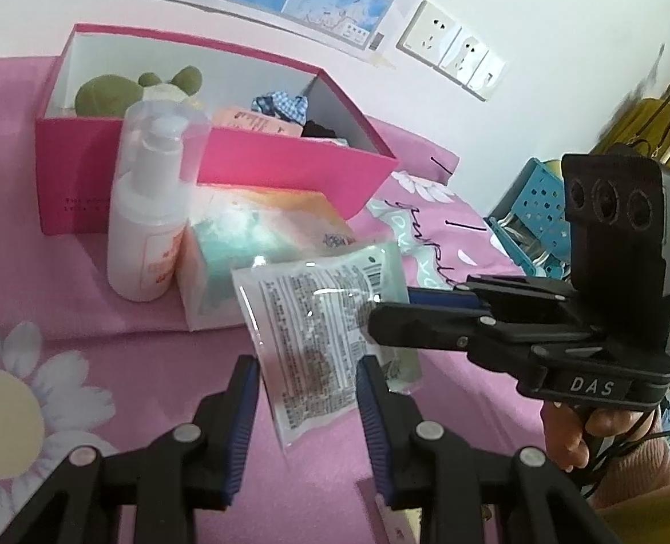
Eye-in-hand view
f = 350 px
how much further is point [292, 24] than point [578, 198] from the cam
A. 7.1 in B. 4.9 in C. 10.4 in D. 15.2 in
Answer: A.
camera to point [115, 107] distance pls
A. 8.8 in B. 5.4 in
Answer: A.
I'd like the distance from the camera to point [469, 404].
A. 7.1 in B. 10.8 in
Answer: B.
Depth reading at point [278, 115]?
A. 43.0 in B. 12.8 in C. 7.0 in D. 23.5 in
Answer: B.
